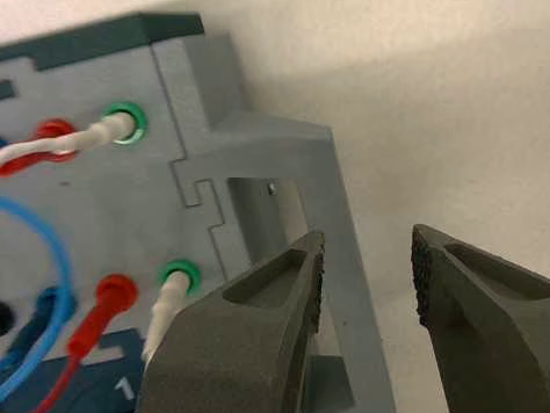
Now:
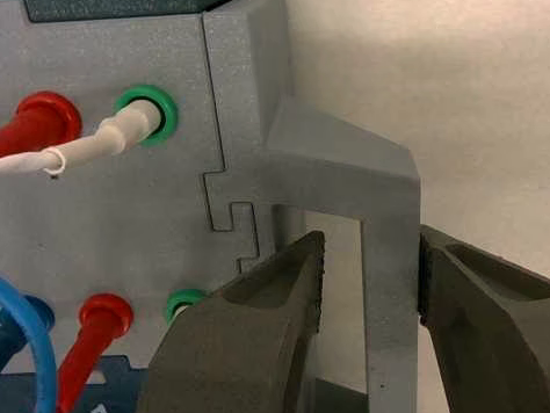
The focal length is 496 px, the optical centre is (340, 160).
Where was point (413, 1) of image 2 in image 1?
[330, 35]
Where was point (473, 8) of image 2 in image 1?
[376, 34]
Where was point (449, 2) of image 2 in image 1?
[357, 32]
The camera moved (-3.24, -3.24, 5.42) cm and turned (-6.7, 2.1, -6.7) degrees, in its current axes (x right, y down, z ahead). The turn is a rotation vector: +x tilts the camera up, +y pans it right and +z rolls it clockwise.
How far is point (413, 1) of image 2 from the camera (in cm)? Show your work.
In image 1: (330, 35)
Lens distortion: small
Corrected for the turn = (330, 35) rotated by (6.7, -2.1, 6.7) degrees = (330, -30)
Disparity in x = 330 - 413 = -83 px
Pixels from centre = 330 - 340 = -10 px
Depth = (focal length * move right - pixels from centre * move ahead) / disparity = (496 * (-3.24) - (-10) * 5.42) / (-83) = (-1607.04 - (-54.2)) / (-83) = -1552.84 / (-83) = 18.7 cm
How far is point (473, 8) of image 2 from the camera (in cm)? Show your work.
In image 1: (376, 34)
Lens distortion: small
Corrected for the turn = (376, 34) rotated by (6.7, -2.1, 6.7) degrees = (377, -25)
Disparity in x = 377 - 473 = -96 px
Pixels from centre = 377 - 340 = 37 px
Depth = (focal length * move right - pixels from centre * move ahead) / disparity = (496 * (-3.24) - 37 * 5.42) / (-96) = (-1607.04 - 200.54) / (-96) = -1807.58 / (-96) = 18.8 cm
